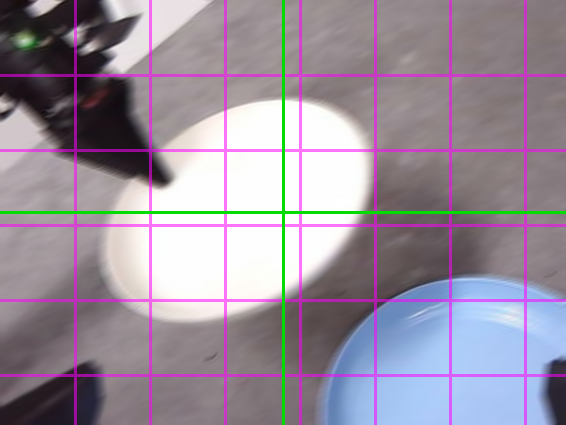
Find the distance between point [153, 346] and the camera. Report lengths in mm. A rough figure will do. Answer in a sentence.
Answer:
It's roughly 537 mm from the lens.
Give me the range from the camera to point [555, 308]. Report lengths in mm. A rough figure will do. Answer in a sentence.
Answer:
It's about 407 mm away.
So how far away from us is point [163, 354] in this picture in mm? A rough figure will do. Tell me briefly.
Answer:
Roughly 526 mm.
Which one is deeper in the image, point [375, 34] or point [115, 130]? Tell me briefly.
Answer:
Point [375, 34], by depth.
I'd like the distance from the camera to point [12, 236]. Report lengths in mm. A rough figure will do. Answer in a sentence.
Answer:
That's 725 mm.
